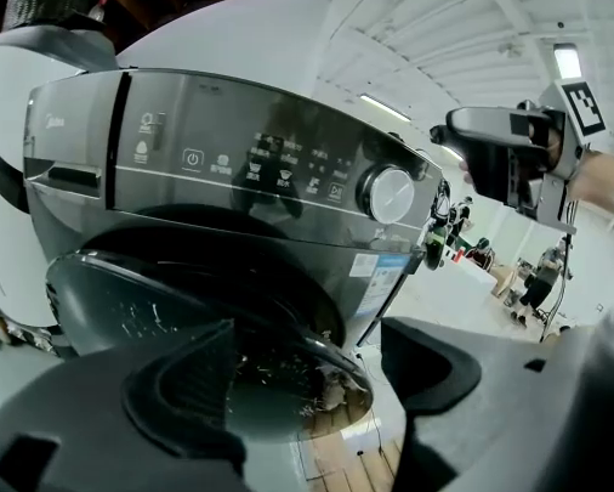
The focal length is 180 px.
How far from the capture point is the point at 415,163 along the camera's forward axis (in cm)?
19.2

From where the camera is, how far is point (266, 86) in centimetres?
12.1

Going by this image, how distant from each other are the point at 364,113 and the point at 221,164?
213.30 inches

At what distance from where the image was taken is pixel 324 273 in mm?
220

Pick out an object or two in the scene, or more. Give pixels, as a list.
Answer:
- round glass door (215,316)

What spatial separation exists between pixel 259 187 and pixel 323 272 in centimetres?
12.2

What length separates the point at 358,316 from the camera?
0.921 feet

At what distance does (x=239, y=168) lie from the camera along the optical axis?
0.477ft

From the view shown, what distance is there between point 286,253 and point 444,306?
8.542ft

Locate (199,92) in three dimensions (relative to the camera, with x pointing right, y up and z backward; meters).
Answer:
(-0.090, 0.125, -0.109)

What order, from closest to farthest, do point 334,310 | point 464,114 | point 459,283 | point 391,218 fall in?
1. point 464,114
2. point 391,218
3. point 334,310
4. point 459,283

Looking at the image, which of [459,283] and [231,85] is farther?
[459,283]

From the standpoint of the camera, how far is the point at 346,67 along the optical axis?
7.442 ft

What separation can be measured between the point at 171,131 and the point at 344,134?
156 millimetres

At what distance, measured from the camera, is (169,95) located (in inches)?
4.03

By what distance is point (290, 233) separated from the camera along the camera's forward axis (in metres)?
0.185

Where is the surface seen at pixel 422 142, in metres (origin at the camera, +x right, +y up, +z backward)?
(3.561, 3.121, -4.526)

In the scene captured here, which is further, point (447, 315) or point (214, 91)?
point (447, 315)
